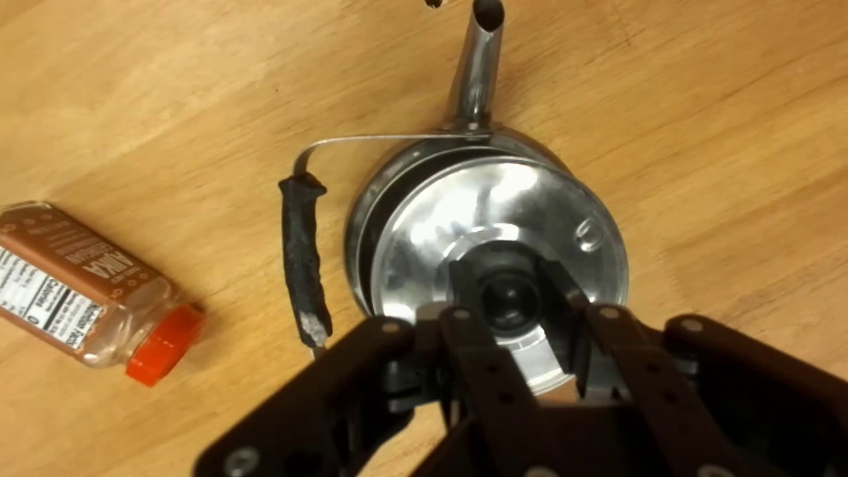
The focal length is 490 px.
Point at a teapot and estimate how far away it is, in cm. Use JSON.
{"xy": [358, 245], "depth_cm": 19.0}
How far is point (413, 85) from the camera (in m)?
0.242
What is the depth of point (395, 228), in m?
0.171
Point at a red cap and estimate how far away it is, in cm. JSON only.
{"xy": [165, 346], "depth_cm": 23.3}
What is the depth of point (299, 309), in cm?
20.6
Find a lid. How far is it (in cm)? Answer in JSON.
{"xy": [456, 205], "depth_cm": 16.8}
